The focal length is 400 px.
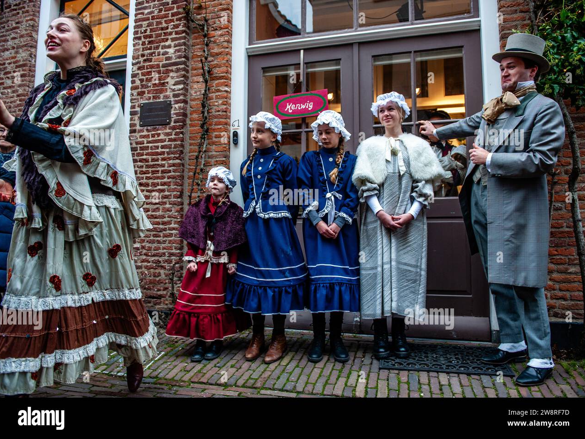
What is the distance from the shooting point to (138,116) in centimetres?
490

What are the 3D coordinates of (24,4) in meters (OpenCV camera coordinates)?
(-3.89, -3.12, 5.75)

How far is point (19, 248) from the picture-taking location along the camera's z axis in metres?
2.30

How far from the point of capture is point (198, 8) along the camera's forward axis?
191 inches

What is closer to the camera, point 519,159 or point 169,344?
point 519,159

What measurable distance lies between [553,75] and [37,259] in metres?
3.94

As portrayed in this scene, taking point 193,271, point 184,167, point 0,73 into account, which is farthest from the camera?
point 0,73

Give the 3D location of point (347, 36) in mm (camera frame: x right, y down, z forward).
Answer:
(620, -2061, 4440)

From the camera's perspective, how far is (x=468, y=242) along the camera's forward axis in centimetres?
393

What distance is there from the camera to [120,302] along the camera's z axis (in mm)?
2521

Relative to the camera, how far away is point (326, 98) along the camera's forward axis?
4.48 meters

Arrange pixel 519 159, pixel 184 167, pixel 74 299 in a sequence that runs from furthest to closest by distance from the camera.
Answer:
1. pixel 184 167
2. pixel 519 159
3. pixel 74 299

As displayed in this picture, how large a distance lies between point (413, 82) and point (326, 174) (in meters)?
1.71

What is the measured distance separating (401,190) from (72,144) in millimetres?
2423

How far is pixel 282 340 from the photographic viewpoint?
3.47m

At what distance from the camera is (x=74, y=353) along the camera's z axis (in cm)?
225

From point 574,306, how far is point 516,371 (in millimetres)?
999

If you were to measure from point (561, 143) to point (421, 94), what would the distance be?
66.7 inches

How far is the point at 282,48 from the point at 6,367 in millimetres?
4091

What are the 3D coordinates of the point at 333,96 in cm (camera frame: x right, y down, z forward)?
(47, -140, 451)

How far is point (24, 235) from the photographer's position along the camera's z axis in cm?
231
